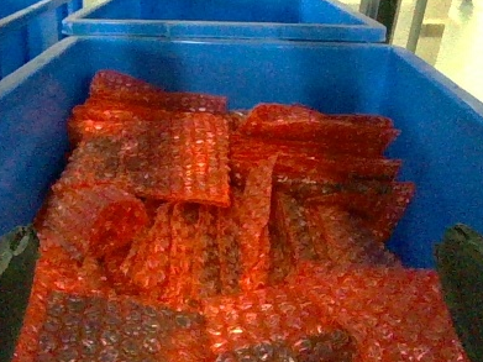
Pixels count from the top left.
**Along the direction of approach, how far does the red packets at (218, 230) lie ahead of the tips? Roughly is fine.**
around 0.20 m

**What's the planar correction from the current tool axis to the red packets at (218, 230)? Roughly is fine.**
0.01 m to the right, then 0.17 m down

